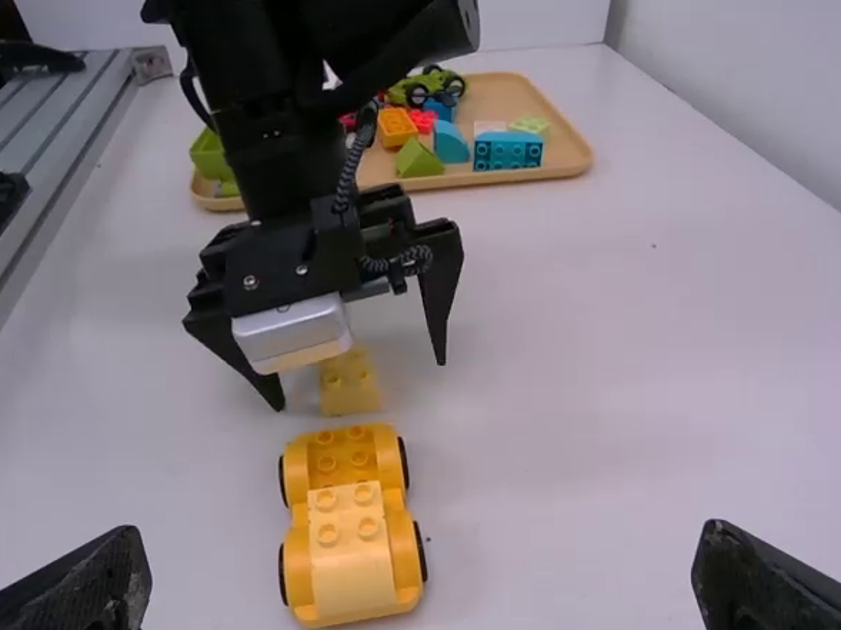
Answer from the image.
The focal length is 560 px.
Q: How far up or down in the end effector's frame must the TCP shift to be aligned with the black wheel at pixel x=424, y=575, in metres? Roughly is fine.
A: Shift 0.12 m down.
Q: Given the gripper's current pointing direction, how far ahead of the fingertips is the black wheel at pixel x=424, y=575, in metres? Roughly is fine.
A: 0.10 m or so.
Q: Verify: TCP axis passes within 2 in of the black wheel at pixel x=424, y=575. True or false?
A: false
